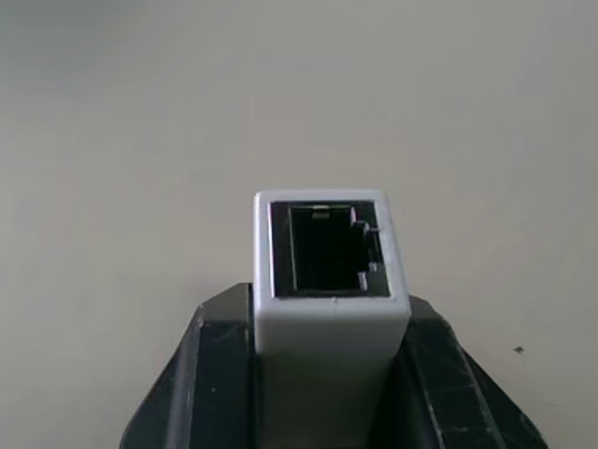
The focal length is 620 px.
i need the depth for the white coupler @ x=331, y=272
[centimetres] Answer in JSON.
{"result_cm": 8.3}
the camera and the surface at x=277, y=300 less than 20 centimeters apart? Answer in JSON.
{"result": true}
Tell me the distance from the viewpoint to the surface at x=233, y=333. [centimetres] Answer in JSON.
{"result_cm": 7.3}
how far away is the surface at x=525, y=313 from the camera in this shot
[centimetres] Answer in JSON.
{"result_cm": 10.3}
